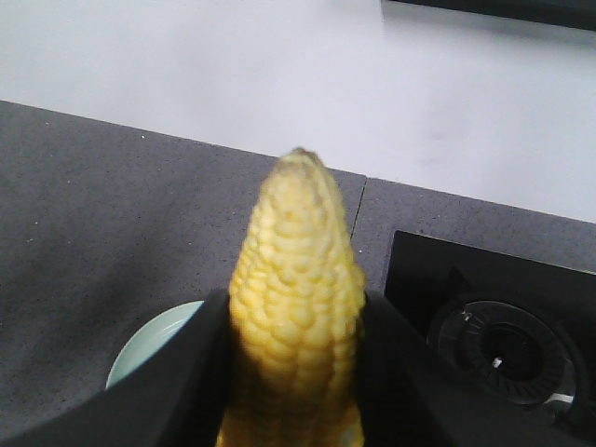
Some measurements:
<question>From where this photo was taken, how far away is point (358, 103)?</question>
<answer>It's 67.3 centimetres away.</answer>
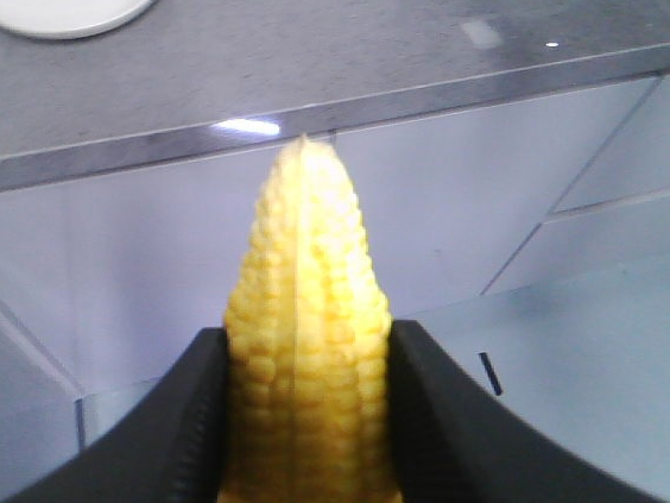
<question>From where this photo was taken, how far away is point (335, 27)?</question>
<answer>It's 59.8 centimetres away.</answer>
